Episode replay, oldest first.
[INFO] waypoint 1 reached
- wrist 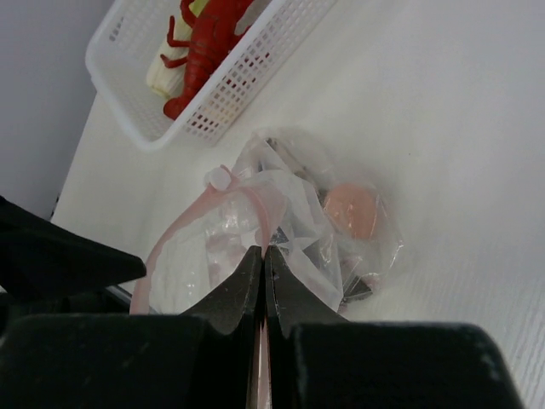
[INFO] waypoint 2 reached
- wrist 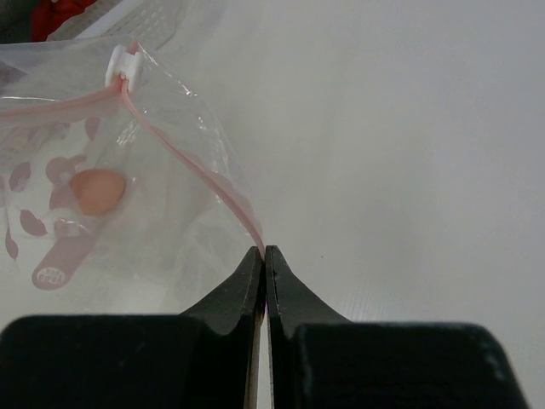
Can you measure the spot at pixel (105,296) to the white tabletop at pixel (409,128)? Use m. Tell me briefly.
Roughly 0.376 m in a straight line.

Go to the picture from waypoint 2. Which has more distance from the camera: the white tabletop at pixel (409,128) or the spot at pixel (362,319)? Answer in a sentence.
The white tabletop at pixel (409,128) lies farther out.

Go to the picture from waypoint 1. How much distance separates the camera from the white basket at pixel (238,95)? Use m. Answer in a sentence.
It's roughly 0.415 m from the lens.

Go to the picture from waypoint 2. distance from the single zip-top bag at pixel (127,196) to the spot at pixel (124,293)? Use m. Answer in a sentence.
My estimate is 0.101 m.

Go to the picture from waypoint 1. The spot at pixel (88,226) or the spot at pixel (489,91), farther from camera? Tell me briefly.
Looks like the spot at pixel (88,226).

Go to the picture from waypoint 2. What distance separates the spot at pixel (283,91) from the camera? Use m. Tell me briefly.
Approximately 0.395 m.

